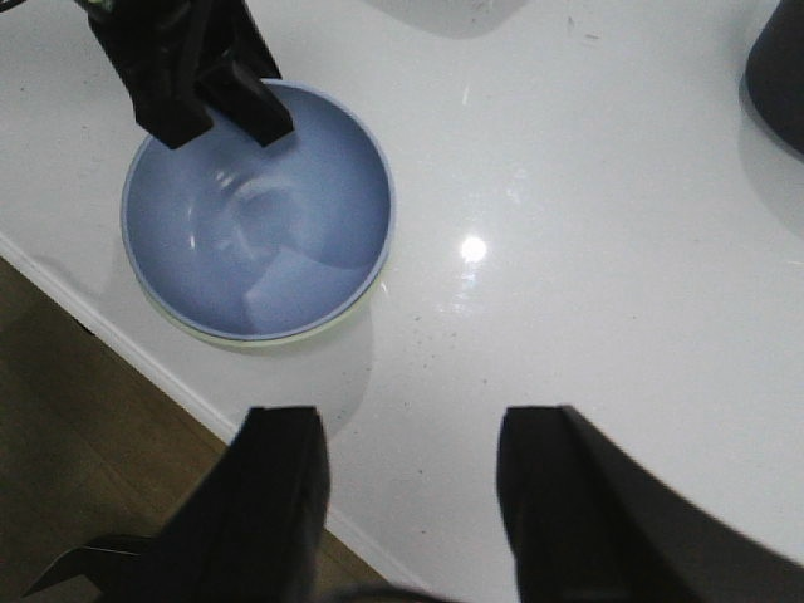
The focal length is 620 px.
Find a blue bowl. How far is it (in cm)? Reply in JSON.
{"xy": [255, 244], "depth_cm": 36.1}
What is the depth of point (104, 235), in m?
0.389
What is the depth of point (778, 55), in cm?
42.1
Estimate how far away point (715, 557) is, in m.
0.071
